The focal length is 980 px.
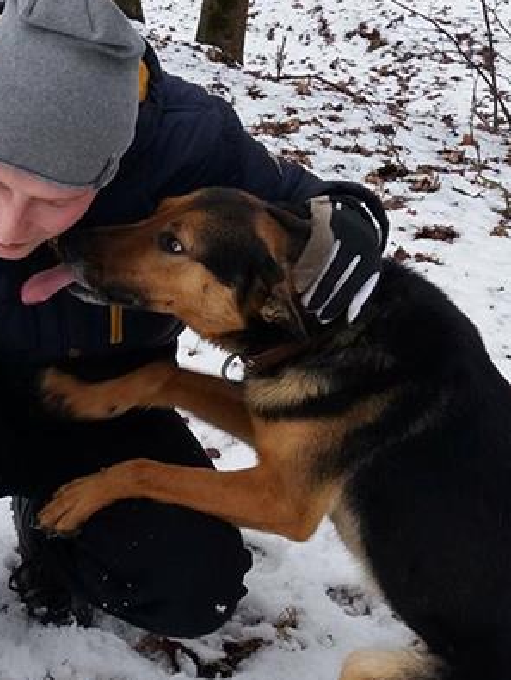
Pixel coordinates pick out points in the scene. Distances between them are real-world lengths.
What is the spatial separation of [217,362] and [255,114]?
4.99 meters

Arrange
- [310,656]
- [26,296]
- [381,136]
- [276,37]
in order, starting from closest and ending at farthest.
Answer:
1. [26,296]
2. [310,656]
3. [381,136]
4. [276,37]

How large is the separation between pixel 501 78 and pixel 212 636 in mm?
10867

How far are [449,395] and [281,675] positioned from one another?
38.8 inches

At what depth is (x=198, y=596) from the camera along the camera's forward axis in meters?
2.62

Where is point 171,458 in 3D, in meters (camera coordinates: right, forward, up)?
(-0.25, 2.92, -0.36)

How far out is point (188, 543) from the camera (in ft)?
8.57

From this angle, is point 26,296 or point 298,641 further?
point 298,641

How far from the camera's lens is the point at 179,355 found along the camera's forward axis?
4529 millimetres

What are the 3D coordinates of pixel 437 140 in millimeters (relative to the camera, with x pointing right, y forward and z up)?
(1573, 9154, 1734)

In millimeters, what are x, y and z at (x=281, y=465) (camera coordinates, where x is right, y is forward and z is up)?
(64, 2547, -328)

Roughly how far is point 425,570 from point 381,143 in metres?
6.60

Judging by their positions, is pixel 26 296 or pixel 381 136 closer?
pixel 26 296

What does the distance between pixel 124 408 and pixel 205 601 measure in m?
0.57

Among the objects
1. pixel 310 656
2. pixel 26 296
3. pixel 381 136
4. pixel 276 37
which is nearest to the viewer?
pixel 26 296

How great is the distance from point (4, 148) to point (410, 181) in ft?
19.1

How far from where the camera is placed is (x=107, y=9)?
6.84 ft

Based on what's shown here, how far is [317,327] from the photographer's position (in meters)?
2.63

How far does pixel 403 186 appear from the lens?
7.45 meters

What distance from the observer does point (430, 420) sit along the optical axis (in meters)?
2.56

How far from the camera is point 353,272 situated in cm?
234

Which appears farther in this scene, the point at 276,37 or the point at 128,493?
the point at 276,37

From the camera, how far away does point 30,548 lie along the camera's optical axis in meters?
2.94
